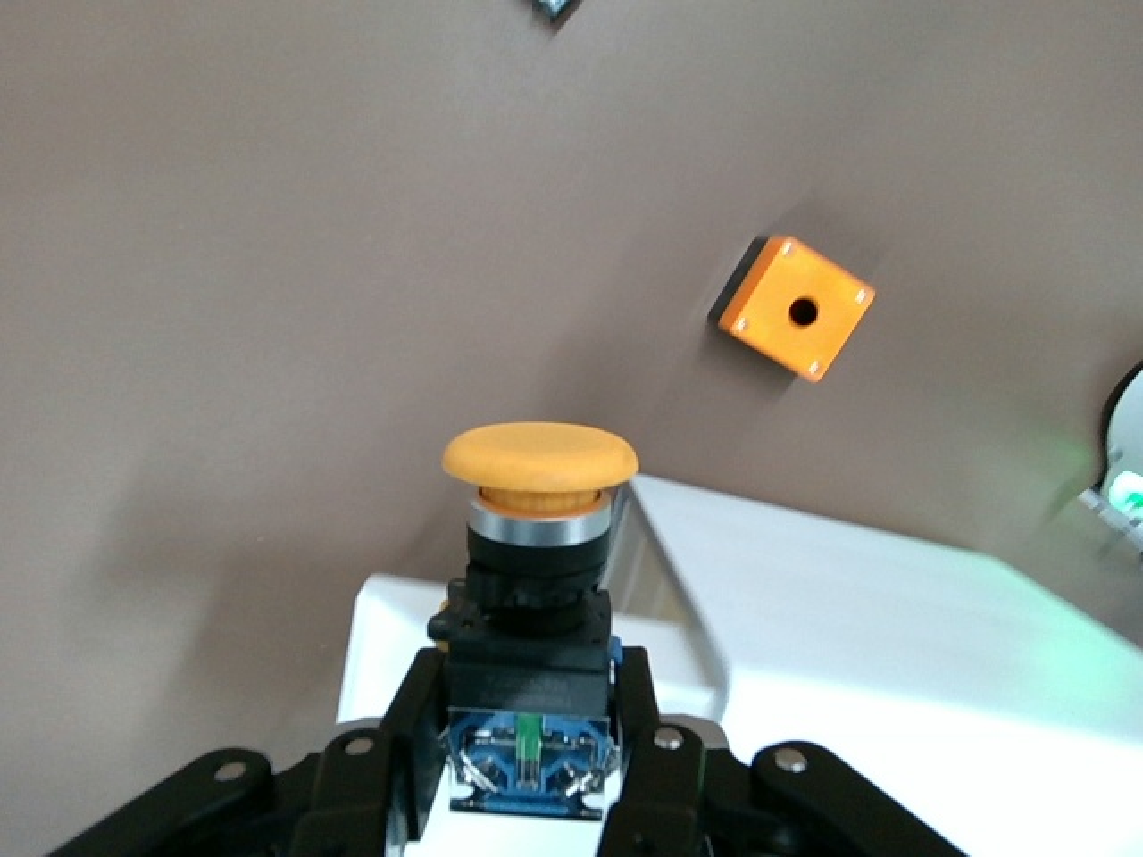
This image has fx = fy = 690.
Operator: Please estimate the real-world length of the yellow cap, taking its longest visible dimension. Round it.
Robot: I'd guess 4 centimetres.
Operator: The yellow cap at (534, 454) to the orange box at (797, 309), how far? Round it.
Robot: That's roughly 39 centimetres.
